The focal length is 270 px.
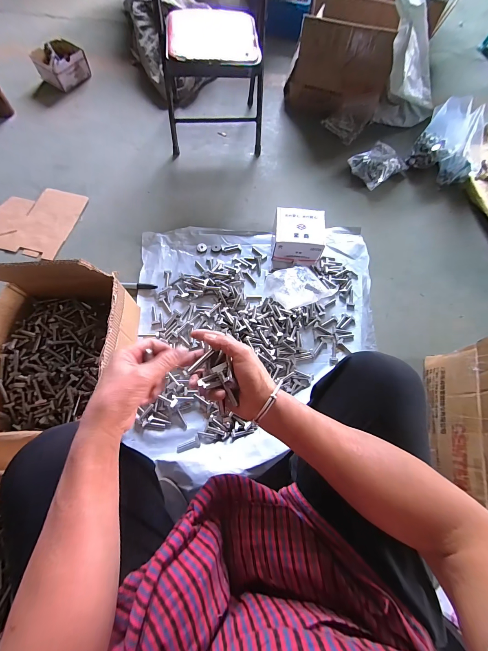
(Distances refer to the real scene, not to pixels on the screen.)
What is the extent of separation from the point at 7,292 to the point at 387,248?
104.3cm

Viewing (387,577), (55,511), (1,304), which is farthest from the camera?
(1,304)

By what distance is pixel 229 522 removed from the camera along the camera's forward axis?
0.346 meters

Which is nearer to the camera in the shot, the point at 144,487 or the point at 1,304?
the point at 144,487

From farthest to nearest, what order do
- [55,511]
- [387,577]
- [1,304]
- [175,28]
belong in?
[175,28], [1,304], [387,577], [55,511]

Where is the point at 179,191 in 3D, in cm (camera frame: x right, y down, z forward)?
(-22.4, -46.8, 94.5)

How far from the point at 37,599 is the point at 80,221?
93.4 centimetres

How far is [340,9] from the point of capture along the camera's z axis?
1045 mm

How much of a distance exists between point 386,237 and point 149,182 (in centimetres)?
82.9

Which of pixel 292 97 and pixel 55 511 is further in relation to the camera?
pixel 292 97

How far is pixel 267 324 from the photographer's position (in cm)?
73.5

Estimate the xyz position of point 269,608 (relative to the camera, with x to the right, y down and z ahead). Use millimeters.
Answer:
(28, 302, 289)

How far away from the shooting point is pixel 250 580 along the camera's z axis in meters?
0.314

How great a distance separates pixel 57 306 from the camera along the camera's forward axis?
666mm

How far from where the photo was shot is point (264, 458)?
22.26 inches

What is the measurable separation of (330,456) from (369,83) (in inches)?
51.70

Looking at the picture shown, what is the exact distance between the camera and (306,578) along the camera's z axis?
11.78 inches

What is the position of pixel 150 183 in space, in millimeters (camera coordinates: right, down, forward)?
(-327, -497, 948)

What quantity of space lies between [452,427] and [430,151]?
919 mm

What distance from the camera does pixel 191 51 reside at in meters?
0.797

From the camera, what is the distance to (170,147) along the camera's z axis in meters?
1.023

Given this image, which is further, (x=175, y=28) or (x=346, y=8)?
(x=346, y=8)

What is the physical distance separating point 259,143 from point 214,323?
73.7cm
